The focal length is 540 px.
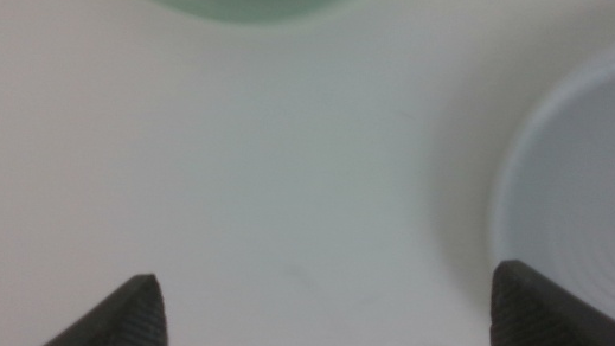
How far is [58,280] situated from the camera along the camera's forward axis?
10.96 inches

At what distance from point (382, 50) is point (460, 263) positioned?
0.117m

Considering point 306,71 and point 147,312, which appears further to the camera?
point 306,71

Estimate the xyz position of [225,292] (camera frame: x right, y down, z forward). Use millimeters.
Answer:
(-42, 62, 279)

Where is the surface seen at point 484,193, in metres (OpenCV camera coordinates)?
(0.090, 0.011, 0.274)

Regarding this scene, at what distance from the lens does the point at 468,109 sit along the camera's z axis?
0.270 metres

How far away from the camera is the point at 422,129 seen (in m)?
0.272

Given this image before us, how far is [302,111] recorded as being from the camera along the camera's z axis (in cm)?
27.2

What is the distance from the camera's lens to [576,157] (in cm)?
26.7

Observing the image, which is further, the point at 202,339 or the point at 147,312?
the point at 202,339

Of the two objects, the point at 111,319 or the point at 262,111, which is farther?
the point at 262,111

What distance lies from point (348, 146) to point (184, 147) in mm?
84

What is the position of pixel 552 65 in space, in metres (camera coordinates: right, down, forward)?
(0.122, -0.053, 0.266)

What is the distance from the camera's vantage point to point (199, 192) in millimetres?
275

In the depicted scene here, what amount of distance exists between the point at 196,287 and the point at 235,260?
0.081 ft

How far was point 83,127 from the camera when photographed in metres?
0.273

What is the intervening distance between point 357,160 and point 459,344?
111 mm

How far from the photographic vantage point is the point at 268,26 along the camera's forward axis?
269mm

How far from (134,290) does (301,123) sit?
6.95 inches

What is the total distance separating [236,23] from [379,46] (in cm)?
7.3

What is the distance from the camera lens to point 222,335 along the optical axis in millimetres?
280
